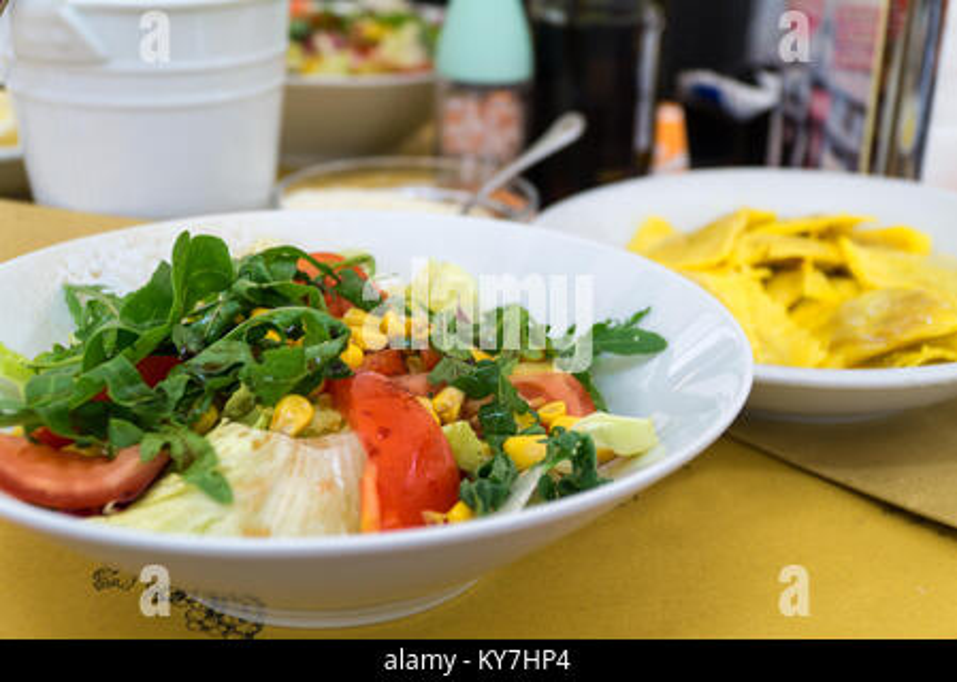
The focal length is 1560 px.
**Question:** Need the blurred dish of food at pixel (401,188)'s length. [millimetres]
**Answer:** 149

